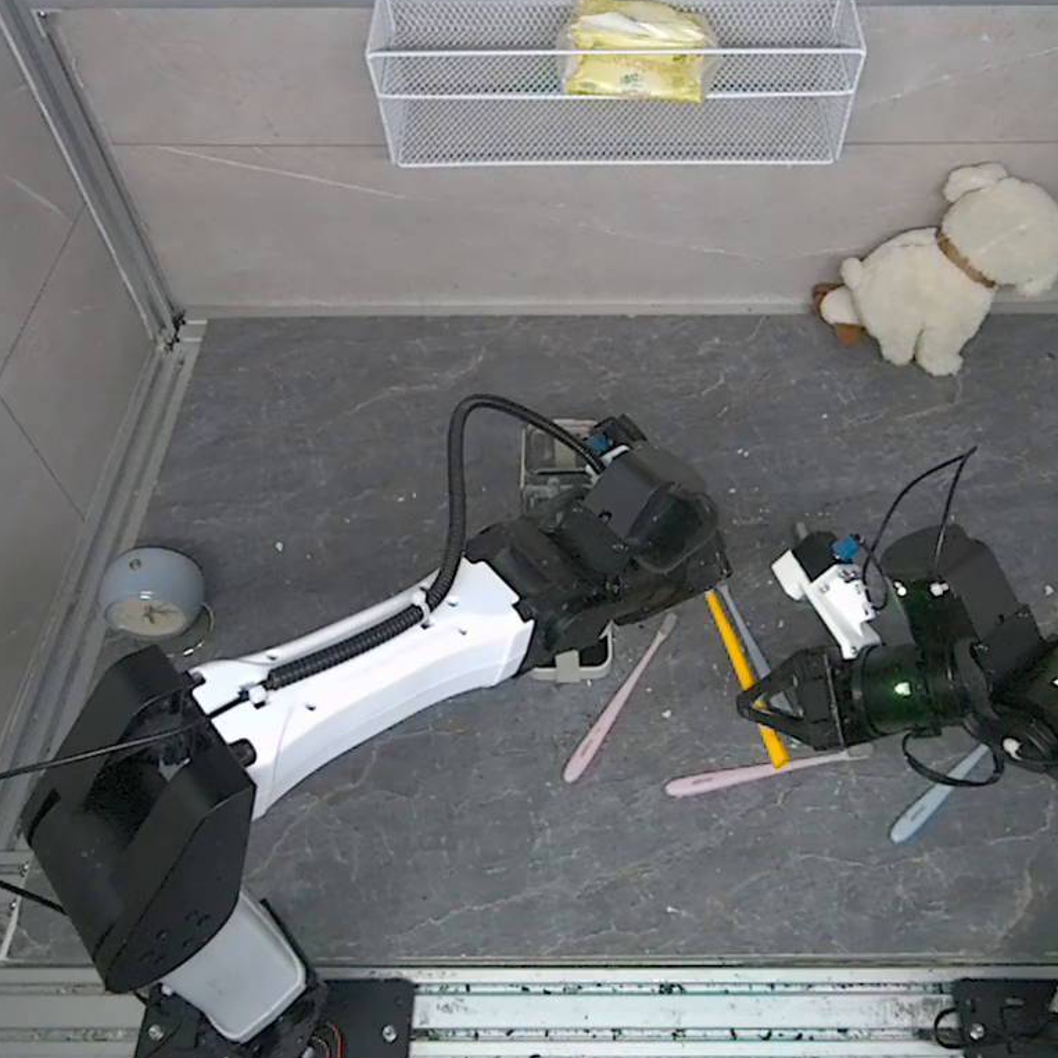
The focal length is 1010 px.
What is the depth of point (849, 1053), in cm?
75.1
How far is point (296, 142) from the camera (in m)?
1.08
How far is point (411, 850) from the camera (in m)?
0.84
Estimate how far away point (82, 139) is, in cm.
104.8
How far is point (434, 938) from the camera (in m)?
0.80
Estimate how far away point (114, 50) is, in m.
1.00
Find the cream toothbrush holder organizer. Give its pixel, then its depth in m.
(565, 466), 1.080 m
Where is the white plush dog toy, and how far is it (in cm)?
(921, 296), 111.5 cm
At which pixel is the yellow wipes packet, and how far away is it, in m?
(645, 47), 0.892 m
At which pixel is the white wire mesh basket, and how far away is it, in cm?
(784, 79), 90.7 cm
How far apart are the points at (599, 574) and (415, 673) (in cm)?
14.9
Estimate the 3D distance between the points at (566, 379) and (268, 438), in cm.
33.8
